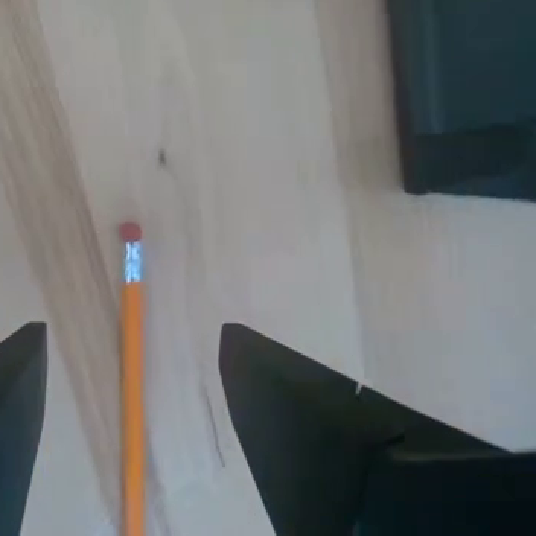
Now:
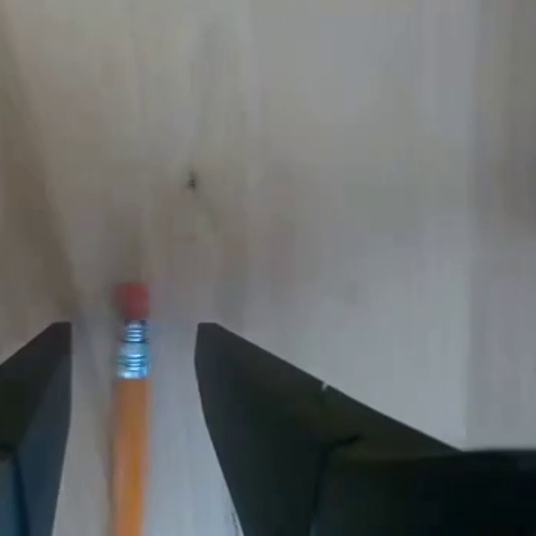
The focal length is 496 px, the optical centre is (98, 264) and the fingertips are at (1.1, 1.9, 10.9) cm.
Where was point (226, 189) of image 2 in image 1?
[183, 163]
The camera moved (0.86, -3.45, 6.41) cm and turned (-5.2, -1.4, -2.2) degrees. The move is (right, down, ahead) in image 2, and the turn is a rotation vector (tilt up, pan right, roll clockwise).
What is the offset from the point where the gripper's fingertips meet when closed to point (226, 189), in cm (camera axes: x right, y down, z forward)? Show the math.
Match in image 1: (183, 163)
Lens distortion: small
Corrected for the turn = (183, 163) rotated by (5.2, 1.4, 2.2) degrees = (202, 118)
Shift in y = 118 - 189 = -71 px
Pixels from centre = 118 - 264 = -146 px
Depth = (focal length · move down - pixels from centre · move ahead) / shift = (496 · (-3.45) - (-146) · 6.41) / (-71) = (-1711.2 - (-935.86)) / (-71) = -775.34 / (-71) = 10.9 cm
Right of the camera = (x - centre x) · depth / focal length = (226 - 98) · 10.9 / 496 = 2.8 cm
Down from the camera = (y - centre y) · depth / focal length = (189 - 264) · 10.9 / 496 = -1.6 cm
Offset = (right, down, depth) - fingertips = (2.8, -1.6, 10.9) - (1.1, 1.9, 10.9) = (1.7, -3.5, 0.0) cm
Would the fingertips close on that exact spot? no
